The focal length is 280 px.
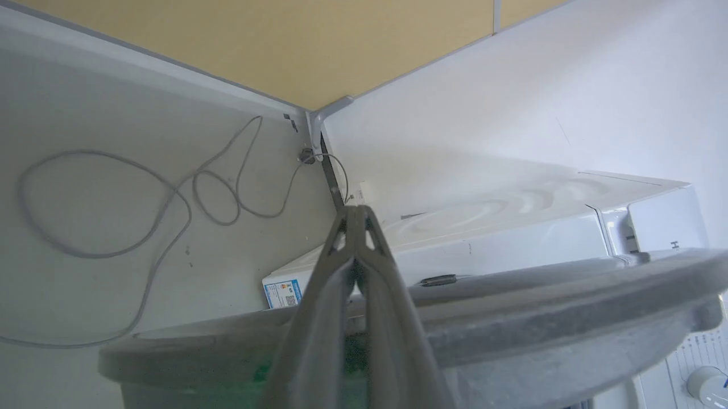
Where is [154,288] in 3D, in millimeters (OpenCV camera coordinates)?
(-395, 176, 518)

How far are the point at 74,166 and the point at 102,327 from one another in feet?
0.91

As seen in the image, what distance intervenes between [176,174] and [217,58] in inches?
11.05

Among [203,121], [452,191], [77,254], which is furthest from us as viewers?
[452,191]

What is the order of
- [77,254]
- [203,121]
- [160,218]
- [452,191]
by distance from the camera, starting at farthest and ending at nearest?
[452,191], [203,121], [160,218], [77,254]

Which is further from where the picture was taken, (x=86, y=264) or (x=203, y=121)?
(x=203, y=121)

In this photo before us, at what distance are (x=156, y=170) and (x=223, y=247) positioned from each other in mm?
222

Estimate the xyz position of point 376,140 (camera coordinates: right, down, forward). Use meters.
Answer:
(0.054, -0.228, 1.150)

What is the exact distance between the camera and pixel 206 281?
0.61 m

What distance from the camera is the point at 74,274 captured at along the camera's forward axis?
423 millimetres

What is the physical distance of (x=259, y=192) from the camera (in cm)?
81.4

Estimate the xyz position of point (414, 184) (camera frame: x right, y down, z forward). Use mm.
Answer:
(200, -45, 1096)

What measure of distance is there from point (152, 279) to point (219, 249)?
0.15 meters

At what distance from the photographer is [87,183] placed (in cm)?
47.0

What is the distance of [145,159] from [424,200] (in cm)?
86.2

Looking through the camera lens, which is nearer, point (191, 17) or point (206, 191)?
point (191, 17)

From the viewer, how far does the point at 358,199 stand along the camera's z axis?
1188 mm

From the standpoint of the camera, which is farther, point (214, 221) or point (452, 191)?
point (452, 191)

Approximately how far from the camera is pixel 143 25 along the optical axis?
0.49 meters

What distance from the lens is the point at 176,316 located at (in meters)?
0.54

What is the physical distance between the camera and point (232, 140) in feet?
2.57

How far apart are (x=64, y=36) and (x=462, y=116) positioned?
103.8cm

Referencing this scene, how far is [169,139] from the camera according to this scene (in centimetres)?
62.2
